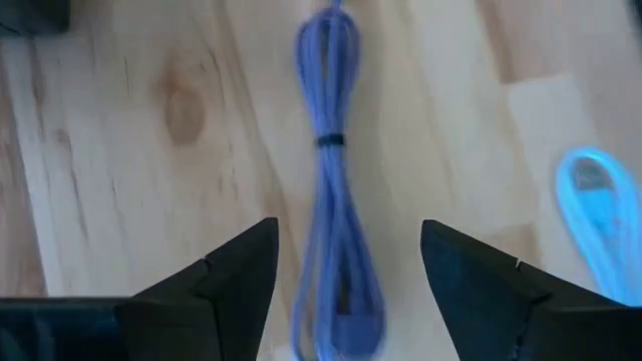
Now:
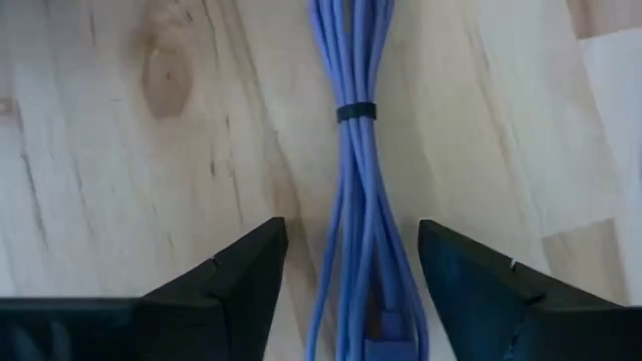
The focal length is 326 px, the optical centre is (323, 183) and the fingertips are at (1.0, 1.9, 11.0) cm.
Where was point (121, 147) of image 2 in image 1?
[148, 167]
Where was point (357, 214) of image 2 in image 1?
[328, 216]
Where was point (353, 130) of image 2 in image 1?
[326, 155]
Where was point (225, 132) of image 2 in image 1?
[229, 155]
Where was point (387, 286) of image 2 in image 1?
[353, 275]
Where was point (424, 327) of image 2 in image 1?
[382, 307]
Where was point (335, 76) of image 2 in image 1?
[314, 114]
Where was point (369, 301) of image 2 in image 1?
[339, 285]
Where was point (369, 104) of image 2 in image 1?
[340, 135]
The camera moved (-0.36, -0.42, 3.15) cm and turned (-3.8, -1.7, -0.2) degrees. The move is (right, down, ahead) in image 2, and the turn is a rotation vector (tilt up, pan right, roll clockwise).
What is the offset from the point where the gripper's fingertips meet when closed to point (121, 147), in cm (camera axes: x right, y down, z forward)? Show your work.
In image 1: (148, 167)
Lens distortion: small
With the camera's turn undone = (148, 167) rotated by (3.8, 1.7, 0.2) degrees = (159, 145)
Parallax in x = 159 − 121 = 38 px
Pixels from centre = 159 − 323 = -164 px
Depth = (focal length × move right − pixels from centre × move ahead) ÷ parallax = (326 × (-0.36) − (-164) × 3.15) ÷ 38 = (-117.36 − (-516.6)) ÷ 38 = 399.24 ÷ 38 = 10.5 cm
Right of the camera = (x − centre x) × depth ÷ focal length = (121 − 323) × 10.5 ÷ 326 = -6.5 cm
Down from the camera = (y − centre y) × depth ÷ focal length = (147 − 183) × 10.5 ÷ 326 = -1.2 cm
From the fingertips = (right, down, depth) − fingertips = (-6.5, -1.2, 10.5) − (1.0, 1.9, 11.0) = (-7.5, -3.1, -0.5) cm
Between the fingers? no
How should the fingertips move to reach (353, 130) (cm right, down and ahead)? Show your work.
In image 1: (326, 155)
Lens distortion: small
With the camera's turn undone = (326, 155) rotated by (3.8, 1.7, 0.2) degrees = (336, 133)
Parallax in x = 336 − 353 = -17 px
Pixels from centre = 336 − 323 = 13 px
Depth = (focal length × move right − pixels from centre × move ahead) ÷ parallax = (326 × (-0.36) − 13 × 3.15) ÷ (-17) = (-117.36 − 40.95) ÷ (-17) = -158.31 ÷ (-17) = 9.3 cm
Right of the camera = (x − centre x) × depth ÷ focal length = (353 − 323) × 9.3 ÷ 326 = 0.9 cm
Down from the camera = (y − centre y) × depth ÷ focal length = (130 − 183) × 9.3 ÷ 326 = -1.5 cm
From the fingertips = (right, down, depth) − fingertips = (0.9, -1.5, 9.3) − (1.0, 1.9, 11.0) = (-0.1, -3.4, -1.7) cm
Between the fingers? no
